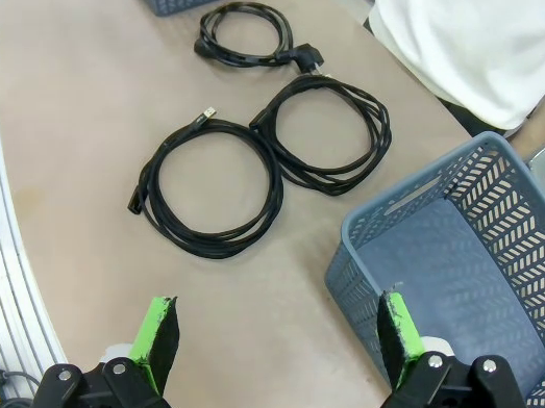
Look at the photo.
Query: Estimate how far from the lens the point at [313, 195] is. Report lengths in cm. Round it.
Result: That's 44 cm.
Query: How far apart, point to point, are the point at [23, 366] and the point at [427, 144] (cm)? Round it.
Result: Roughly 67 cm in a straight line.
Query: please estimate depth for the point at [23, 366]
Report lengths in cm. Round it.
Result: Looks like 43 cm.
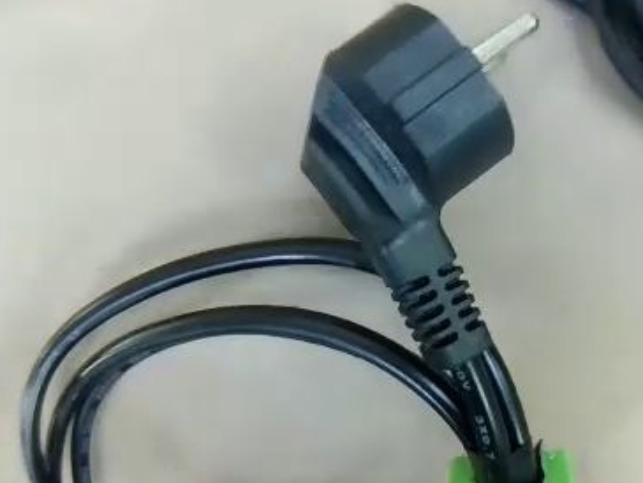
Query: Estimate how far from the lens the point at [360, 272] is. Report lengths in cm. Round it.
Result: That's 16 cm.
Query: How far apart, point to point, are the point at [531, 118] and the point at [599, 455] (cm)? Round it.
Result: Roughly 9 cm in a straight line.
Query: please estimate depth for the point at [561, 297]
Report lengths in cm. Round it.
Result: Looks like 15 cm.
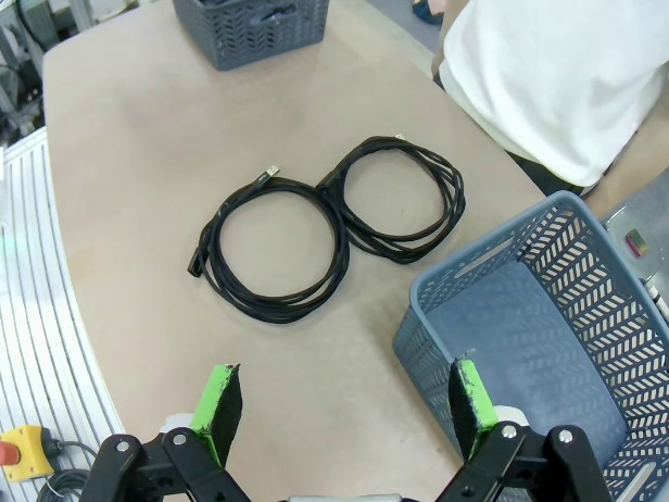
Query: Estimate how far from the lens the point at [629, 288] is. Report lengths in cm. Round it.
Result: That's 31 cm.
Query: How far apart, point to point, are the point at [548, 179] and the point at [629, 288] (cm)? Round it.
Result: Roughly 27 cm in a straight line.
Query: please estimate depth for the point at [442, 400]
Report lengths in cm. Round it.
Result: Looks like 32 cm.
